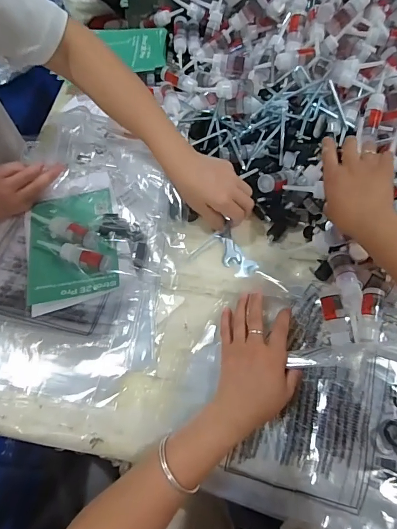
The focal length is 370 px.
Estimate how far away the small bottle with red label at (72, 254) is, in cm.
51.3
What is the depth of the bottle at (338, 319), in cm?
47.3
